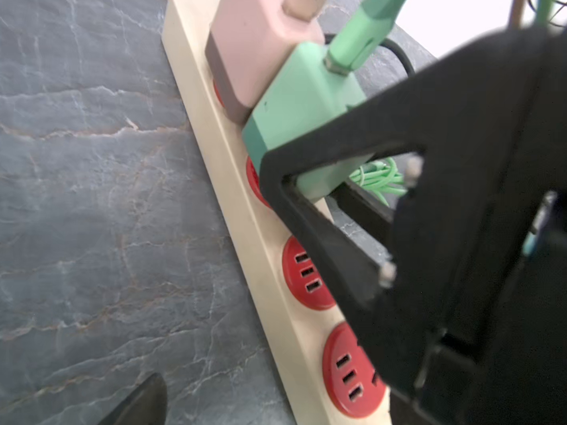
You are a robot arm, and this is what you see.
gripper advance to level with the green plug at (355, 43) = 35 millimeters
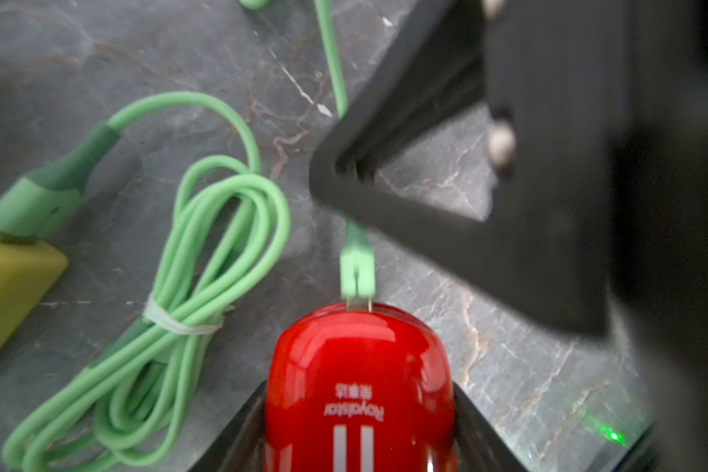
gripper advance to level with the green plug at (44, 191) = 6 millimeters
